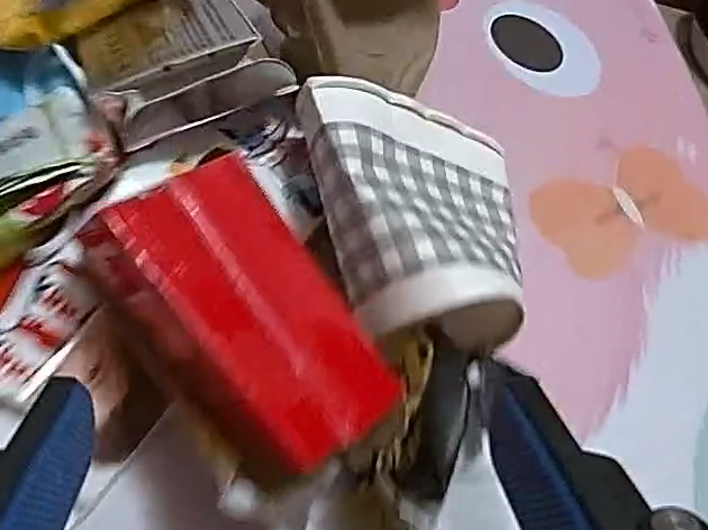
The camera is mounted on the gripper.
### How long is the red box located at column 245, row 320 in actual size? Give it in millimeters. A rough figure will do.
76 millimeters

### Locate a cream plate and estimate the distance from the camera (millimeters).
I'd need a view that shows the cream plate, and this one doesn't.

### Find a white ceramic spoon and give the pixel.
This photo doesn't show any white ceramic spoon.

